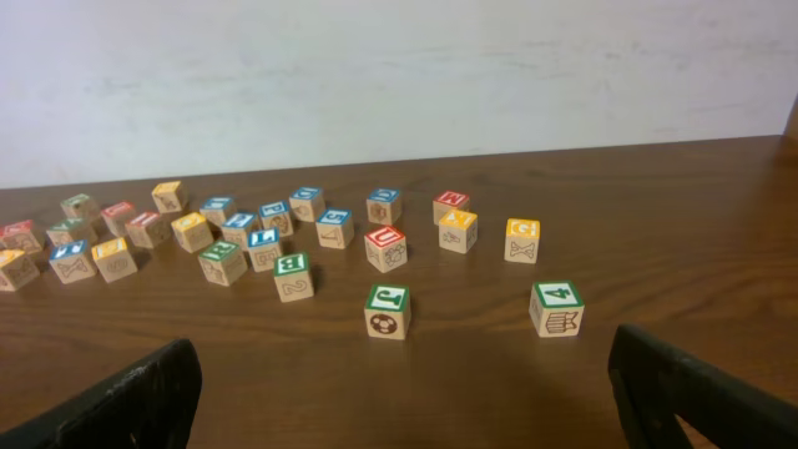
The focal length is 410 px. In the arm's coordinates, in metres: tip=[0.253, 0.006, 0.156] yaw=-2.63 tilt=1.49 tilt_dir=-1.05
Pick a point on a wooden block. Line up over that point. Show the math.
Wooden block: at (387, 241)
Spot straight below the gripper: below the image
Error right in the image ≈ -0.020 m
Error up in the image ≈ 0.260 m
Image right, in the arm's axes = (cos(yaw), sin(yaw)) = (cos(-2.63), sin(-2.63)) = (-0.872, -0.490)
Image up, in the arm's axes = (-sin(yaw), cos(yaw)) = (0.490, -0.872)
Move = error right × image right + error up × image up = -0.020 × (-0.872, -0.490) + 0.260 × (0.490, -0.872) = (0.145, -0.217) m
New position = tip + move = (0.253, 0.006) + (0.145, -0.217) = (0.398, -0.211) m
Length of the move = √(0.145² + (-0.217)²) = 0.261 m
Already lined up (within 0.02 m)? 0.261 ≥ 0.02, so no
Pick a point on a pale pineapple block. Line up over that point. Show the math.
Pale pineapple block: at (458, 222)
Spot straight below the gripper: below the image
Error right in the image ≈ 0.049 m
Error up in the image ≈ 0.284 m
Image right, in the arm's axes = (cos(yaw), sin(yaw)) = (cos(-2.63), sin(-2.63)) = (-0.872, -0.490)
Image up, in the arm's axes = (-sin(yaw), cos(yaw)) = (0.490, -0.872)
Move = error right × image right + error up × image up = 0.049 × (-0.872, -0.490) + 0.284 × (0.490, -0.872) = (0.096, -0.272) m
New position = tip + move = (0.253, 0.006) + (0.096, -0.272) = (0.349, -0.266) m
Length of the move = √(0.096² + (-0.272)²) = 0.288 m
Already lined up (within 0.02 m)? 0.288 ≥ 0.02, so no
